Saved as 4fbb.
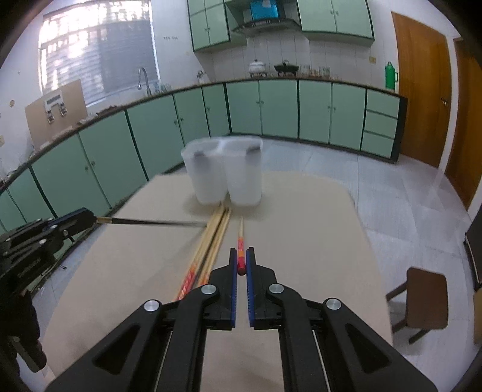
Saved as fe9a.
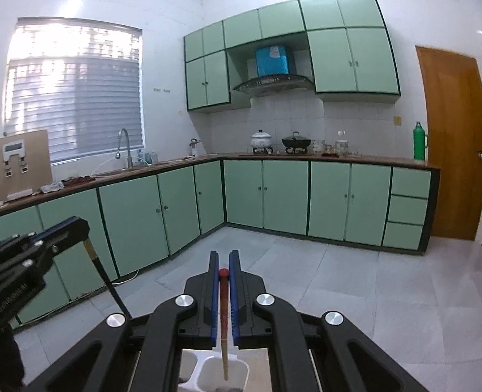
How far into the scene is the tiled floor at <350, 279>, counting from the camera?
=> 136.8 centimeters.
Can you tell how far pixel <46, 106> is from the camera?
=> 114.4 centimeters.
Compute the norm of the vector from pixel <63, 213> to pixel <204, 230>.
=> 138.6 centimeters.
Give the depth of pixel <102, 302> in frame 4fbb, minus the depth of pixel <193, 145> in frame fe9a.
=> -233.4 centimeters.
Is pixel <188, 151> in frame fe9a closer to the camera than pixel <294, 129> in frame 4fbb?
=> Nope.
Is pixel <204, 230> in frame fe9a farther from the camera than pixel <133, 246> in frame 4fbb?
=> Yep.
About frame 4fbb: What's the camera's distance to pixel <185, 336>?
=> 4.7 centimeters.
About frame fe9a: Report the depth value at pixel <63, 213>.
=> 100.9 centimeters.
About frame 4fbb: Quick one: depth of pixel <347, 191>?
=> 39.0 centimeters.
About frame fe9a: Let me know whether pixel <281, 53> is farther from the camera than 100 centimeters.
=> Yep.
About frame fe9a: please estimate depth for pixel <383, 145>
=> 190.3 centimeters.
